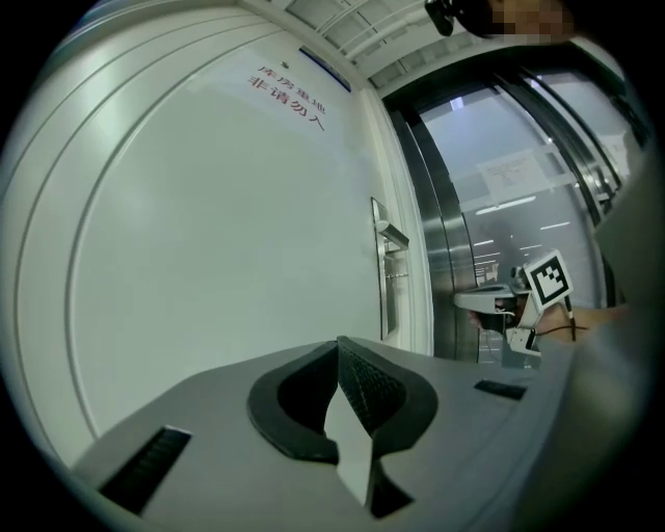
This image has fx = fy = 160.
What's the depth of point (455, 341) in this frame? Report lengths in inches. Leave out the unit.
21.3
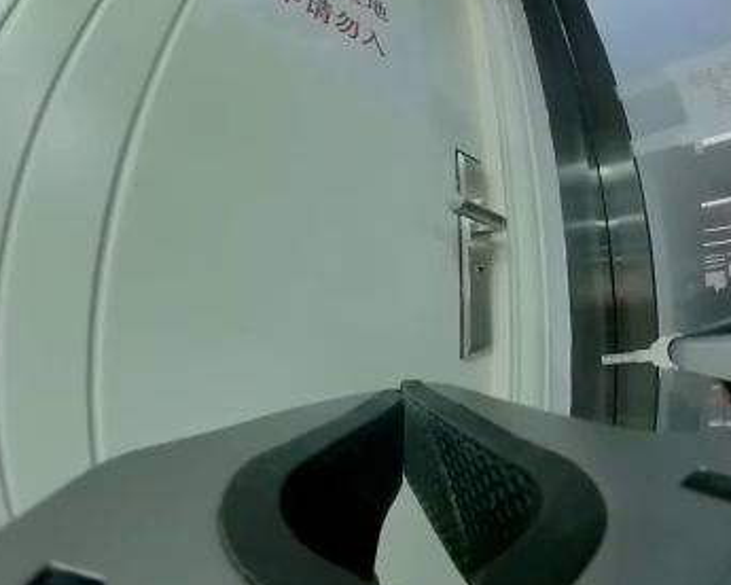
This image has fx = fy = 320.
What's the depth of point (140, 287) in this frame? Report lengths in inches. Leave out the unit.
9.3
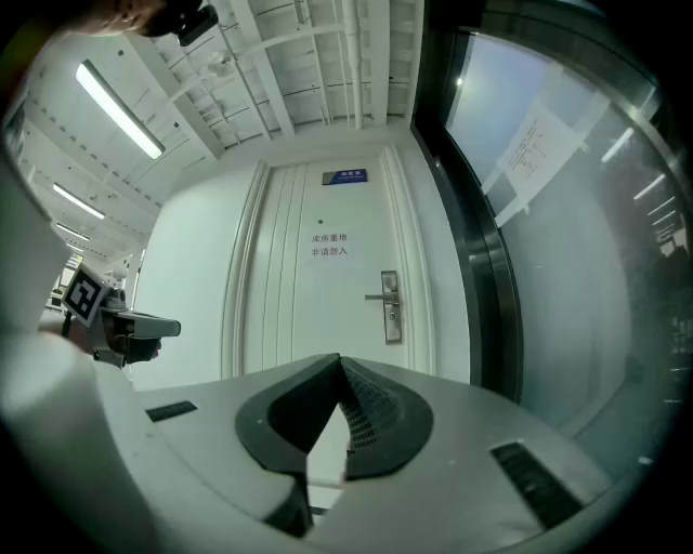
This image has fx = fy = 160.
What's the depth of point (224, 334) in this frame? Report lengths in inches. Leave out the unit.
28.1
